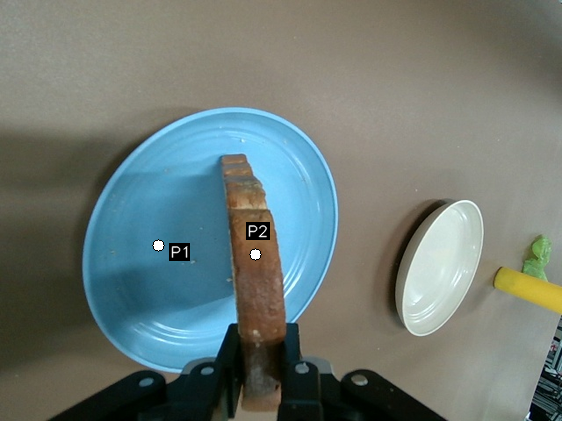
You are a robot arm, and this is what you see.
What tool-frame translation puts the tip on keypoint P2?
Left: 0.1 centimeters, up: 4.9 centimeters, back: 2.9 centimeters
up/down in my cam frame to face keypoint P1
Up
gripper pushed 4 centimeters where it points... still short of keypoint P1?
Yep
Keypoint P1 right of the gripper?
Nope
